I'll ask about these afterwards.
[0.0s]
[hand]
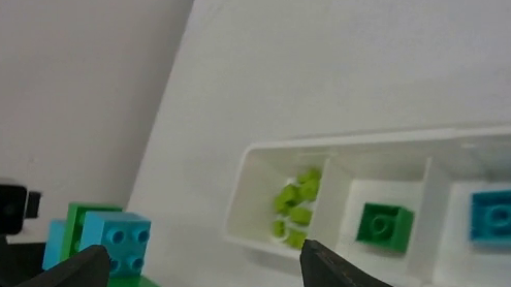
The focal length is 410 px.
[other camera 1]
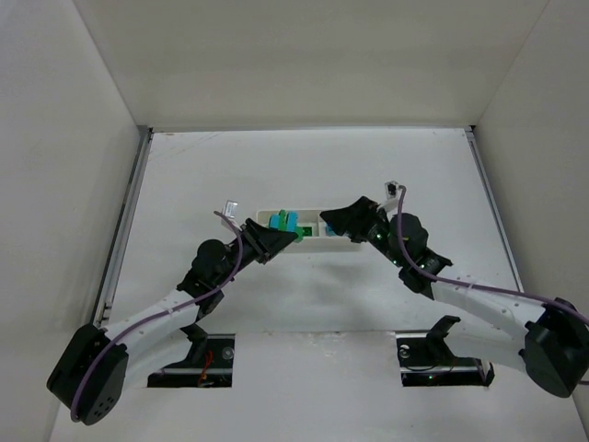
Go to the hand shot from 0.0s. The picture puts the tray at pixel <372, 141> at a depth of 28 centimeters.
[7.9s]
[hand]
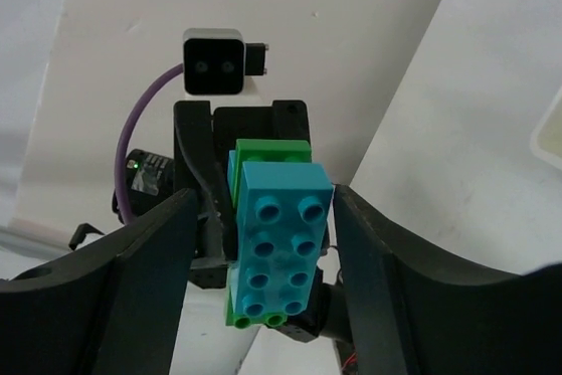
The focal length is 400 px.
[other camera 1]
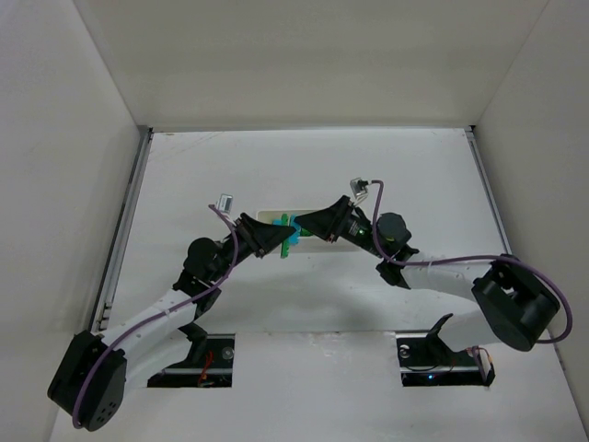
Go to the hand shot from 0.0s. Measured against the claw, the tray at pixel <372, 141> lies right.
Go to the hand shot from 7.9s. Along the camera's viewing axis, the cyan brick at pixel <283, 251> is 15 centimeters out.
